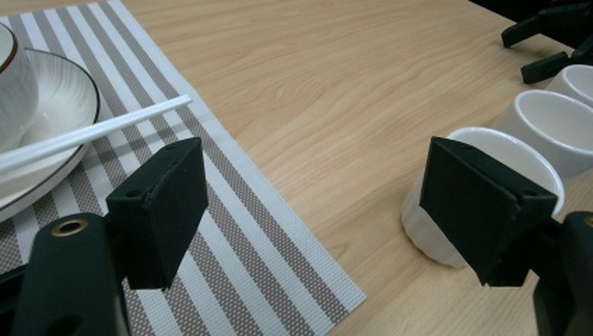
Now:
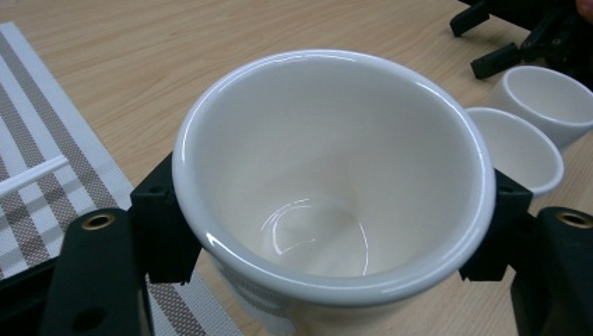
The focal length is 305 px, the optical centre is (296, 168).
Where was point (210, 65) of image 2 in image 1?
[287, 48]
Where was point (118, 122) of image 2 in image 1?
[212, 84]
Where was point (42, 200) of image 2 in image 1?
[156, 135]
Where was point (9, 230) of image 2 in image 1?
[132, 154]
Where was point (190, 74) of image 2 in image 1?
[271, 54]
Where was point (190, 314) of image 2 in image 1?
[285, 234]
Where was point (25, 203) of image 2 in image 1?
[143, 136]
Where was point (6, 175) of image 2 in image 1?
[125, 111]
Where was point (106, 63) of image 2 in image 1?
[198, 38]
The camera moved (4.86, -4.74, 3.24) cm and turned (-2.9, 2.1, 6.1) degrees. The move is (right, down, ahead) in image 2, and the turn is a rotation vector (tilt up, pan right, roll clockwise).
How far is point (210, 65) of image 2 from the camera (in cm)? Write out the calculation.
Match in image 1: (287, 48)
Lens distortion: small
Corrected for the turn = (287, 48) rotated by (2.9, -2.1, -6.1) degrees = (262, 32)
Shift in x = 262 - 210 = 52 px
Pixels from centre = 262 - 296 = -34 px
Depth = (focal length · move right - pixels from centre · move ahead) / shift = (305 · 4.86 - (-34) · 3.24) / 52 = (1482.3 - (-110.16)) / 52 = 1592.46 / 52 = 30.6 cm
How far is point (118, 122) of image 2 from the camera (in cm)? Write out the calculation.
Match in image 1: (212, 84)
Lens distortion: small
Corrected for the turn = (212, 84) rotated by (2.9, -2.1, -6.1) degrees = (189, 76)
Shift in x = 189 - 118 = 71 px
Pixels from centre = 189 - 296 = -107 px
Depth = (focal length · move right - pixels from centre · move ahead) / shift = (305 · 4.86 - (-107) · 3.24) / 71 = (1482.3 - (-346.68)) / 71 = 1828.98 / 71 = 25.8 cm
